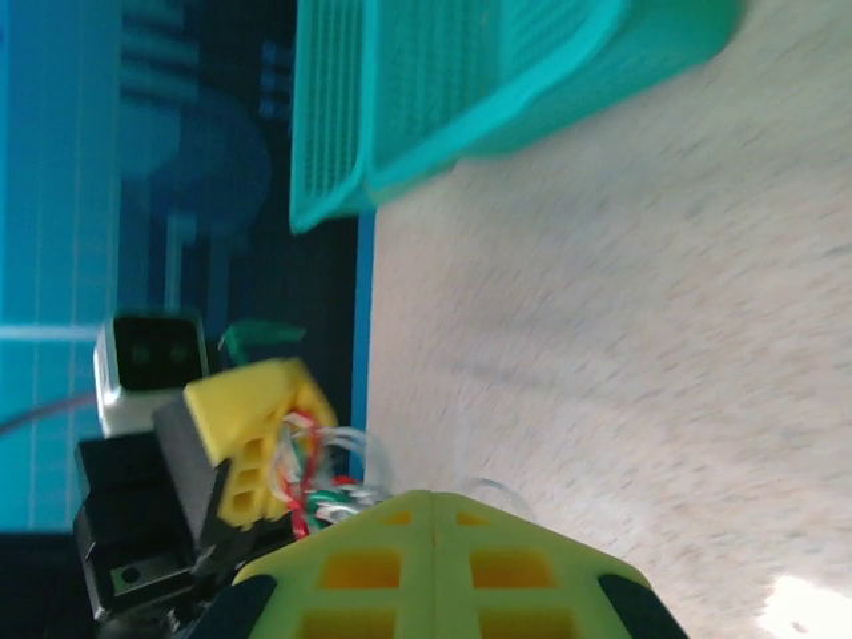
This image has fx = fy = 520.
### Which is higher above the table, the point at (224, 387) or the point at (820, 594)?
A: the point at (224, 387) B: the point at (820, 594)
A

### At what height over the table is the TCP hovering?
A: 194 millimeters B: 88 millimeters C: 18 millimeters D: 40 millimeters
A

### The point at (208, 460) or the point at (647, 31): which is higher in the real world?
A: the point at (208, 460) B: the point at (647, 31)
A

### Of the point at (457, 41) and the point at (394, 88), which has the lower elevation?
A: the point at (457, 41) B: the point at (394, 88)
A

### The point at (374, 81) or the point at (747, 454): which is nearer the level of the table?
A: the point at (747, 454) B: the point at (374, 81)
A

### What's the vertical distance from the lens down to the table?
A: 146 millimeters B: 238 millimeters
B

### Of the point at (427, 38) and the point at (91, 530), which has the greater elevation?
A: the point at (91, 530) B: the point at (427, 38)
A

